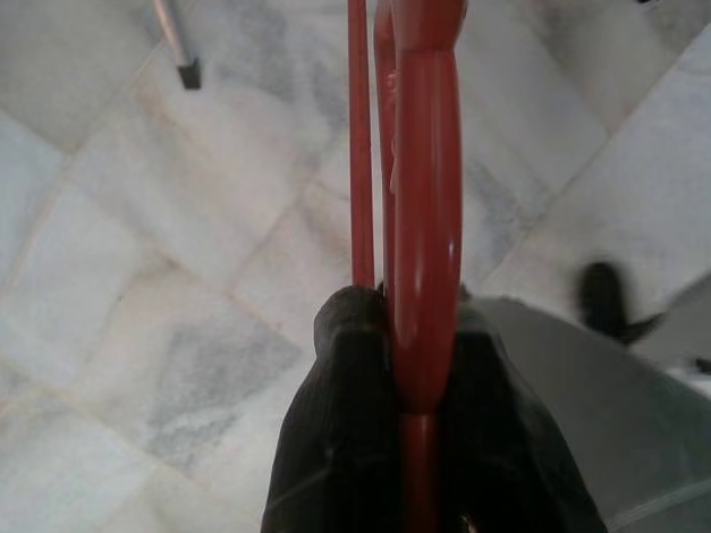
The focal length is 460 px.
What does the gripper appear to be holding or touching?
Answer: The gripper appears to be holding a shiny red bar.
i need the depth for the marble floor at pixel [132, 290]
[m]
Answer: It's 0.63 m away.
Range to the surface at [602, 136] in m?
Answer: Approximately 0.64 m.
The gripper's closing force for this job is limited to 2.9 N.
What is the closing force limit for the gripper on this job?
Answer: The closing force is limited to 2.9 N.
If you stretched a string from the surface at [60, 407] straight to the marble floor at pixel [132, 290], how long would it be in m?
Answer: That's roughly 0.19 m.
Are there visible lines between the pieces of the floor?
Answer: Yes, there are.
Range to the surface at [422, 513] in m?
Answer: Somewhere near 0.06 m.
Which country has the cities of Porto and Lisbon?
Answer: Portugal
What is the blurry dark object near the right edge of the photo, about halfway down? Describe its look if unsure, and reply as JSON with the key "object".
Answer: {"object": "blurry dark rounded shape, possibly a shoe"}
